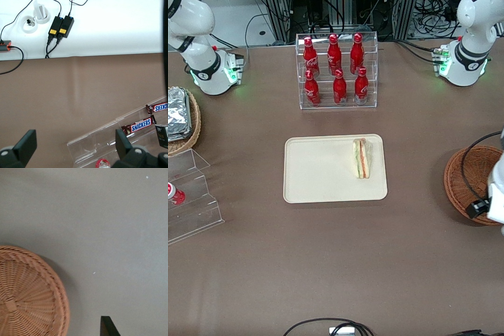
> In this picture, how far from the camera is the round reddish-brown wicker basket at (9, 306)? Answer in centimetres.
43.3 cm
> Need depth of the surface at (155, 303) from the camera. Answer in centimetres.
43.2 cm
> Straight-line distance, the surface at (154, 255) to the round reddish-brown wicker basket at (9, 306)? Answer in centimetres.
35.8 cm
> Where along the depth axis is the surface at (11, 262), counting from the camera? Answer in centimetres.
43.0 cm
